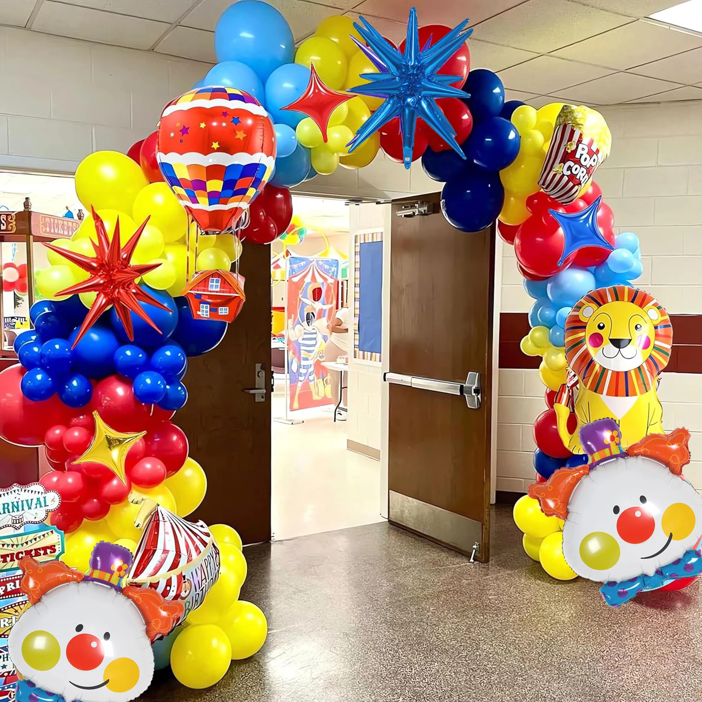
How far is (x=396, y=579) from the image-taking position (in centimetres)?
345

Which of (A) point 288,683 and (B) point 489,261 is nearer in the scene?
(A) point 288,683

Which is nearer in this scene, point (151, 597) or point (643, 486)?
point (151, 597)

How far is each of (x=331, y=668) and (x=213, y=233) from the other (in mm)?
1622

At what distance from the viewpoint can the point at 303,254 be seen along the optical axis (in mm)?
12672

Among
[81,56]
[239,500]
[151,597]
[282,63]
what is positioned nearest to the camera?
[151,597]

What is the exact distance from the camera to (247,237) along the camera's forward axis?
2.82 metres

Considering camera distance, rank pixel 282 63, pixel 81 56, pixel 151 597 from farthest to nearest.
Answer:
pixel 81 56 → pixel 282 63 → pixel 151 597

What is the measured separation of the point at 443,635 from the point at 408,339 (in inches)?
69.1

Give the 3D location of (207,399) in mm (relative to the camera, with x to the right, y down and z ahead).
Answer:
(-739, 247, 3645)

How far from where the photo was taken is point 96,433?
224 cm

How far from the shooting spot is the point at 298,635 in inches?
113

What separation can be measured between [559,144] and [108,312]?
6.01 ft

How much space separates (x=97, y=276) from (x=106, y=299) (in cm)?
8

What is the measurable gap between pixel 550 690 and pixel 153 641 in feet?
4.47

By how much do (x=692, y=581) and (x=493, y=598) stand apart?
101cm

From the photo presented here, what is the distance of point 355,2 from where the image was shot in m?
2.71

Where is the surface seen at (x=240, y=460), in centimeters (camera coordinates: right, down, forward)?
(-59, 58, 378)

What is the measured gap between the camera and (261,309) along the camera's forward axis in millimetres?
3754

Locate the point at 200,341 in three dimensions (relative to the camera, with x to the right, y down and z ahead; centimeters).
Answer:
(-54, -3, 253)

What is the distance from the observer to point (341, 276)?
9.98 m

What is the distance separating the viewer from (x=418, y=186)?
4.23 m

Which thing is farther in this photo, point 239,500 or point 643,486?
point 239,500
